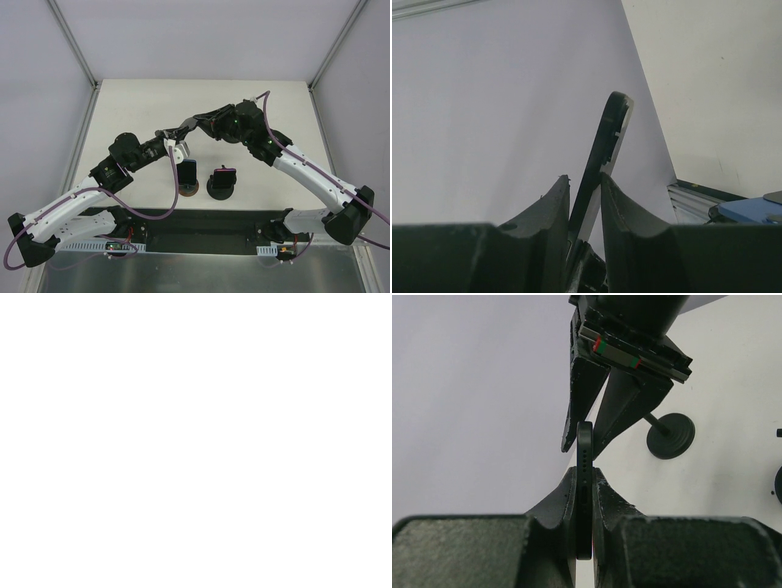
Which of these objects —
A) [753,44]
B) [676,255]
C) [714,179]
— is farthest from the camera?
[714,179]

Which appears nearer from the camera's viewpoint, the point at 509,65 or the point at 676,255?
the point at 676,255

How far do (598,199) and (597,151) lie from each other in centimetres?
3.5

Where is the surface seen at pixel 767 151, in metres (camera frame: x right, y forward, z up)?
(0.297, 0.389, -0.003)

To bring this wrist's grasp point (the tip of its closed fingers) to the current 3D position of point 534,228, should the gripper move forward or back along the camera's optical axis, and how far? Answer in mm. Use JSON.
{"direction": "back", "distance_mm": 81}

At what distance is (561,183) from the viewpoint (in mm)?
122

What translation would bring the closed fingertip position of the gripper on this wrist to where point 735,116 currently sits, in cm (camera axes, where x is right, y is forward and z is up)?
(26.9, 27.8, 7.7)

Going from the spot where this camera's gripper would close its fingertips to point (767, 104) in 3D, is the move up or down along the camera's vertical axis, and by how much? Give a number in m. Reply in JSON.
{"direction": "up", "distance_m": 0.087}

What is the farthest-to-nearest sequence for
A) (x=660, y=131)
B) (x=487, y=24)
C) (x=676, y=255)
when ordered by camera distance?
(x=660, y=131)
(x=487, y=24)
(x=676, y=255)

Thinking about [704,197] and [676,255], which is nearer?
[676,255]

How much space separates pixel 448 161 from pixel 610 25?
25.10 inches

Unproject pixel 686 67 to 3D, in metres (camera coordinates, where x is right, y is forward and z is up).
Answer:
(0.213, 0.509, 0.176)

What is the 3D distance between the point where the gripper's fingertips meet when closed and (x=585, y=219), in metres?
0.029

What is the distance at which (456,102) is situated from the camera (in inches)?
26.27

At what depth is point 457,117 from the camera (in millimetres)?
669

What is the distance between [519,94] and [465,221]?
403mm

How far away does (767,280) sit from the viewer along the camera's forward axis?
0.096ft

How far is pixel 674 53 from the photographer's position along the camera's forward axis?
0.533 metres

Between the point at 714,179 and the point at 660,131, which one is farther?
the point at 660,131

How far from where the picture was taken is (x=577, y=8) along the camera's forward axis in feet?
2.378

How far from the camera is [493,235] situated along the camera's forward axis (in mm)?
38

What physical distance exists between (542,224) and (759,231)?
5.7 cm

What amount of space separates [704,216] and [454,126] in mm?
738

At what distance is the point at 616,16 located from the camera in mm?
750

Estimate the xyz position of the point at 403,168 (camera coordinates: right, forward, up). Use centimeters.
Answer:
(-50.7, 64.7, -5.1)

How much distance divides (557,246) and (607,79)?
2.361ft

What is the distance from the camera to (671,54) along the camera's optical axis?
546 mm
